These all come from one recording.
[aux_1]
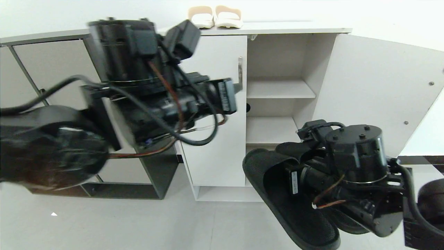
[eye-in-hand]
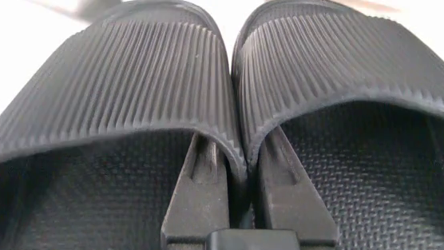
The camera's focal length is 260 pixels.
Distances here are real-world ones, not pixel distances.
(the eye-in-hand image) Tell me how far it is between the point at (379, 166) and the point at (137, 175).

9.7 centimeters.

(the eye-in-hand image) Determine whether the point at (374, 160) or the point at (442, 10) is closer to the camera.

The point at (374, 160).

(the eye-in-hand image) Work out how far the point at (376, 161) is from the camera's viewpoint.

10.8 centimeters.

